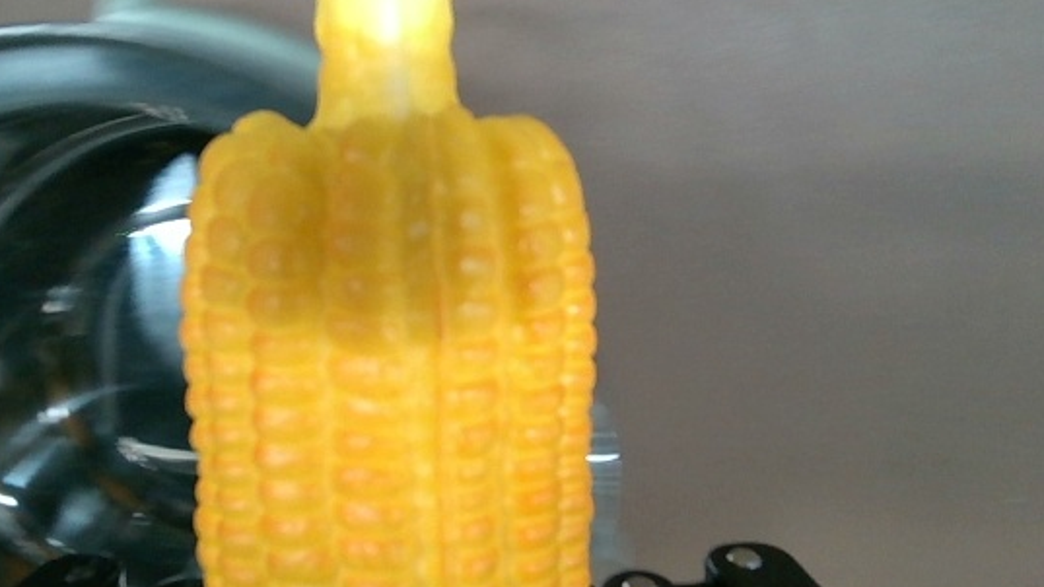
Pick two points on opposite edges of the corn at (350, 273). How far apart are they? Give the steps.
Actual span ≈ 4.6 cm
Edge pixels: (187, 273), (591, 273)
Apparent span = 591 − 187 = 404 px
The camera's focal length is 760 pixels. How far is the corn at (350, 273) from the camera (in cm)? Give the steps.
Depth = focal length × actual span ÷ apparent span = 760 × 4.6 ÷ 404 = 8.7 cm
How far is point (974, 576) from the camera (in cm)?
33.6
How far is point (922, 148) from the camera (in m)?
0.297
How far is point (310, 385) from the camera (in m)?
0.080
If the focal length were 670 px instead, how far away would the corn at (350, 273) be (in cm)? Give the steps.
Depth = focal length × actual span ÷ apparent span = 670 × 4.6 ÷ 404 = 7.6 cm
